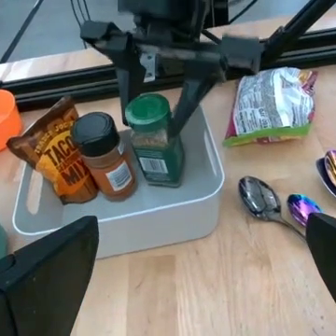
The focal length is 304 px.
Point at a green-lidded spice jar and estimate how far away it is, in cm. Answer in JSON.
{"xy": [152, 140], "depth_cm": 29.8}
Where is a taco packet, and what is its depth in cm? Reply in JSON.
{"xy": [59, 150], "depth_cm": 30.7}
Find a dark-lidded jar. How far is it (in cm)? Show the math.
Pixel: (106, 154)
Edge pixels: (86, 165), (124, 147)
Size in pixels = √((124 − 86)² + (165 − 147)²) = 42 px
True size ≈ 4.2 cm
Distance = focal length × true size / size in pixels = 304 × 4.2 / 42 = 30.4 cm
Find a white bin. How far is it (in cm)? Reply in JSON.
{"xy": [152, 229], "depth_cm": 28.4}
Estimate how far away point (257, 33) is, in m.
0.541
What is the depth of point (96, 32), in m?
0.291
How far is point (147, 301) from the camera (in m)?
0.286
